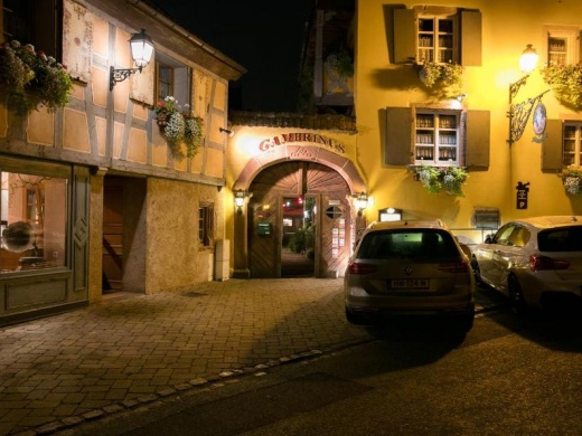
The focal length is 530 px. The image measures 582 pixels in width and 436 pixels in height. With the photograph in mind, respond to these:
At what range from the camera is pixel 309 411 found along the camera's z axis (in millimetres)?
4727

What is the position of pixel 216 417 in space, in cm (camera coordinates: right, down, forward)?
(-66, 177, 469)

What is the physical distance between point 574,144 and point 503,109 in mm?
2470

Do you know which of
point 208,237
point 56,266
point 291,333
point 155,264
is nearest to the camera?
point 291,333

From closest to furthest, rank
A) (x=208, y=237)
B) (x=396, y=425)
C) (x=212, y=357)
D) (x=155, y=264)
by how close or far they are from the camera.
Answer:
(x=396, y=425) < (x=212, y=357) < (x=155, y=264) < (x=208, y=237)

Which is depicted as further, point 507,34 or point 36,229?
point 507,34

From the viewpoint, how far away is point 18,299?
837 cm

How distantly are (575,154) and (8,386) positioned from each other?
14902 millimetres

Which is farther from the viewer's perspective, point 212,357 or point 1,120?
point 1,120

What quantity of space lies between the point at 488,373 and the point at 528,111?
9.69 meters

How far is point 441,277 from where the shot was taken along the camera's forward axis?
702 centimetres

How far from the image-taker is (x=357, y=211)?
546 inches

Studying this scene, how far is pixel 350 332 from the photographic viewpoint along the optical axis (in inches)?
307

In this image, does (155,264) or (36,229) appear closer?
(36,229)

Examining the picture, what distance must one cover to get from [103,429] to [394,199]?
10.9 metres

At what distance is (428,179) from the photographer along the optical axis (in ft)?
45.3

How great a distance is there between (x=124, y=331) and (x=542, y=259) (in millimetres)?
6286

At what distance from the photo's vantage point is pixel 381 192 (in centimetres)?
1419

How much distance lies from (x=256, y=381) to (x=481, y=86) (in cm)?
1166

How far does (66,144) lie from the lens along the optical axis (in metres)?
8.95

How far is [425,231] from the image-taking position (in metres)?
7.44

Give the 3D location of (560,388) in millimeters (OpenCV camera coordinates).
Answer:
(2640, 1674, 5073)

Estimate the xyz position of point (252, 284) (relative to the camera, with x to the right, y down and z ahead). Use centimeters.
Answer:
(-94, 163, 1295)
